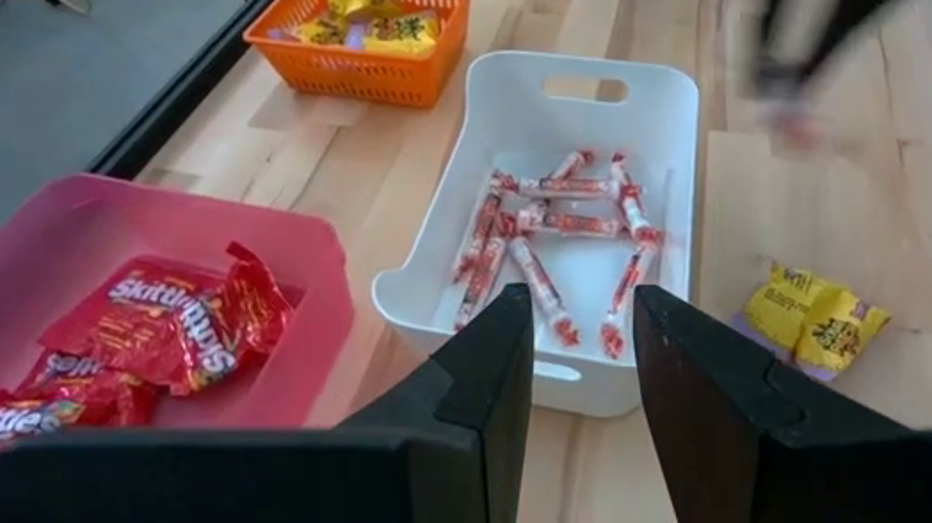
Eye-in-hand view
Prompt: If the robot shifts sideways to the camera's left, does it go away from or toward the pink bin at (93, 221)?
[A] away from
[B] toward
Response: [B] toward

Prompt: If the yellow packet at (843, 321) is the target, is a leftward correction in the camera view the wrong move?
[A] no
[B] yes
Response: [B] yes

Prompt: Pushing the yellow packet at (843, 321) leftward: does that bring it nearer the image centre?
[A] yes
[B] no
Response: [A] yes

